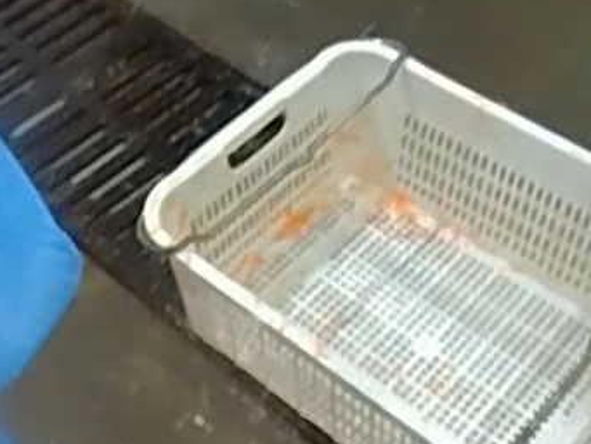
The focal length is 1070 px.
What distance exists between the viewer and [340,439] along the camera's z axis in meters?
1.306

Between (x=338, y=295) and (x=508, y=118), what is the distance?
32.8 centimetres

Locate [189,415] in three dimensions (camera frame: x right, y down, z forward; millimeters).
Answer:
(-132, 240, 1335)

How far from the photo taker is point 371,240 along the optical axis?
1.519 meters

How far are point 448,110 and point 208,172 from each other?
12.72 inches

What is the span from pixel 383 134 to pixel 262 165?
7.63 inches

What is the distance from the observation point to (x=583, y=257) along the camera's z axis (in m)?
1.383

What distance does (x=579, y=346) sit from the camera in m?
1.388

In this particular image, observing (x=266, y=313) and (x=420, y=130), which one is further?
(x=420, y=130)

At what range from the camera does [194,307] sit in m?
1.357

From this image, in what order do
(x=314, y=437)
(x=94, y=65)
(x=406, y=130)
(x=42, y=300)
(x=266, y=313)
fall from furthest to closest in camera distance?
(x=94, y=65) → (x=406, y=130) → (x=314, y=437) → (x=266, y=313) → (x=42, y=300)

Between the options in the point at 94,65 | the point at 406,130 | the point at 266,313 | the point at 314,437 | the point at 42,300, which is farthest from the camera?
the point at 94,65

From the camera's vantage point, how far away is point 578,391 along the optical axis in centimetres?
134.2

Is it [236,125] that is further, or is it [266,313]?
[236,125]

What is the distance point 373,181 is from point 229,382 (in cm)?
37.1

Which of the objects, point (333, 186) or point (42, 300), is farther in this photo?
point (333, 186)

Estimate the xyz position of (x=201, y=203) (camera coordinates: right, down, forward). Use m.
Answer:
(-0.120, -0.024, 1.365)

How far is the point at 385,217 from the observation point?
1.544m

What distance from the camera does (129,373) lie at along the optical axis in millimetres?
1363

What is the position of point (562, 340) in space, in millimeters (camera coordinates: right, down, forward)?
(342, 152, 1403)

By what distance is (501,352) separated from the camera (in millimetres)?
1389

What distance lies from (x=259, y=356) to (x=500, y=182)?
15.55 inches

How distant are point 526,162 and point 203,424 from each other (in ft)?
1.713
